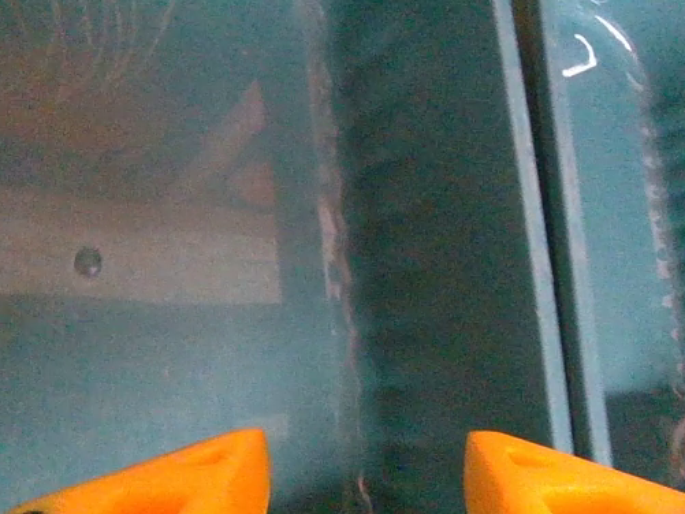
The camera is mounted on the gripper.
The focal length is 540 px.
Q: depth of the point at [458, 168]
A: 12.9 cm
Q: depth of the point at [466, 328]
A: 12.7 cm
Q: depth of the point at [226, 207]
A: 14.7 cm
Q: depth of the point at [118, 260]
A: 13.1 cm
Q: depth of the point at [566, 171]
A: 11.8 cm
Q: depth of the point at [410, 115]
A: 14.2 cm
